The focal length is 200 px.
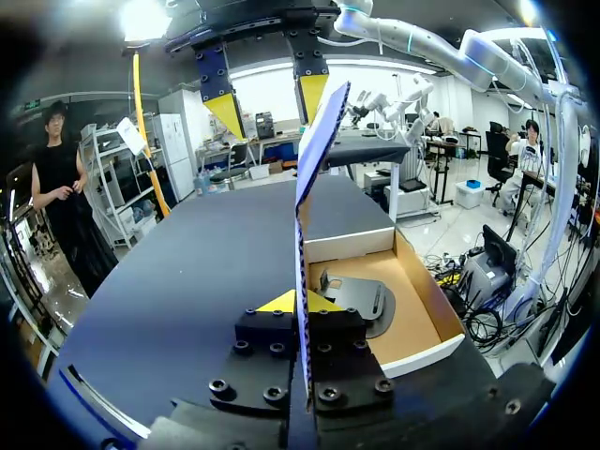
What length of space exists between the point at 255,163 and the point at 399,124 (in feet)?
10.948

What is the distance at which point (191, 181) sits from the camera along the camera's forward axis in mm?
3975

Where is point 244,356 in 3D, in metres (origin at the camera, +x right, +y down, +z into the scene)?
(-0.022, 0.053, 0.061)

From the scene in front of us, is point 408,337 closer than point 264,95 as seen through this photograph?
Yes

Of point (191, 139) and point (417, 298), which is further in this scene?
point (191, 139)

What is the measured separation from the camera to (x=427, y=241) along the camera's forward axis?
1448mm

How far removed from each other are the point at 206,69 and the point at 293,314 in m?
0.160

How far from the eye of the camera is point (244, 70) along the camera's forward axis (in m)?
3.538

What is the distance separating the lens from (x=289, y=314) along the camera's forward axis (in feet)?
0.273

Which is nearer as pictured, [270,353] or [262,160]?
[270,353]

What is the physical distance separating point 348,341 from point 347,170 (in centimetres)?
142.4

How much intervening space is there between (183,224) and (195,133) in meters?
4.677

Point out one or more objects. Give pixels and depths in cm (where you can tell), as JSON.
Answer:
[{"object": "lid", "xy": [319, 141]}, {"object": "stand", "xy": [360, 297], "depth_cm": 19.3}]

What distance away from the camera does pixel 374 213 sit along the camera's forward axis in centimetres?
40.5

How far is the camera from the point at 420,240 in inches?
57.94

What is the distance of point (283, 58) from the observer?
11.173ft

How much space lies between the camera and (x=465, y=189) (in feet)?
5.629

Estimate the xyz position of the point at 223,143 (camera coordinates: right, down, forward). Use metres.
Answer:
(-1.863, -1.833, 4.231)
